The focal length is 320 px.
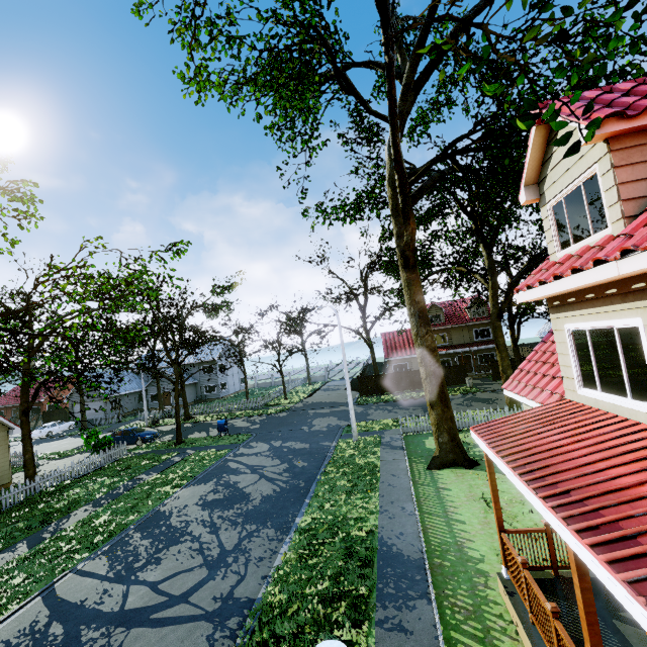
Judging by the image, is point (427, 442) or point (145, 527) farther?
point (427, 442)

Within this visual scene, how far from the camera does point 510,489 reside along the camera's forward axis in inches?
436

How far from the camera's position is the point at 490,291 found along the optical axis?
21312mm

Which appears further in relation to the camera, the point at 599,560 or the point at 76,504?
the point at 76,504

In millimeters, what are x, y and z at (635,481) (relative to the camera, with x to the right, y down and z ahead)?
(3540, 1796, 3672)

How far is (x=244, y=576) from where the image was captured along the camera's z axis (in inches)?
350

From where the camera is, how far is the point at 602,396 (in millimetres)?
5715

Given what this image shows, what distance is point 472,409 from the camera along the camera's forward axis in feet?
77.2

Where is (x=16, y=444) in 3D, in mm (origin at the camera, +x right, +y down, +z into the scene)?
(-34322, 13514, 36188)

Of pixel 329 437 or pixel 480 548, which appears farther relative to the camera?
pixel 329 437

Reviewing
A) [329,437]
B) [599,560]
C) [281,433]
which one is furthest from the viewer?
[281,433]

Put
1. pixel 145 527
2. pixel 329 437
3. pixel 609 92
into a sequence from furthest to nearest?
pixel 329 437 → pixel 145 527 → pixel 609 92

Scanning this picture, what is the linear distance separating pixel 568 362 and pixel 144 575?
12.6 m

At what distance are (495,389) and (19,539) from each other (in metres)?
32.5

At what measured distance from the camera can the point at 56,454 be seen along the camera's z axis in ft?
89.5

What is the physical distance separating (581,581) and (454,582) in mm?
4816

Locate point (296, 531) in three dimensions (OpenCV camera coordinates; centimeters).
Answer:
(-89, 689, 1073)

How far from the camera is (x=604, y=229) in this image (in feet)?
16.7

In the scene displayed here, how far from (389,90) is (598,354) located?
10742mm

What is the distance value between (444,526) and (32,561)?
13559 mm

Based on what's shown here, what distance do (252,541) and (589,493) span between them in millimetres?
10112

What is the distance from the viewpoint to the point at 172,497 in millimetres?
15102

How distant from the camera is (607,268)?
4418mm
